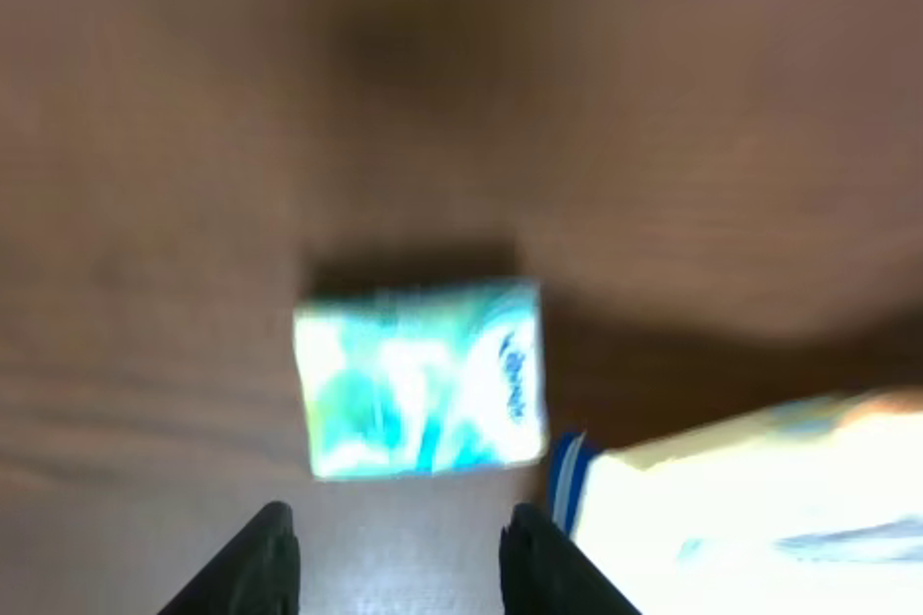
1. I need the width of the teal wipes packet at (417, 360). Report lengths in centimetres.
around 7.0 cm
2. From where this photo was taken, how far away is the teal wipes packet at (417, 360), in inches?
around 7.3 in
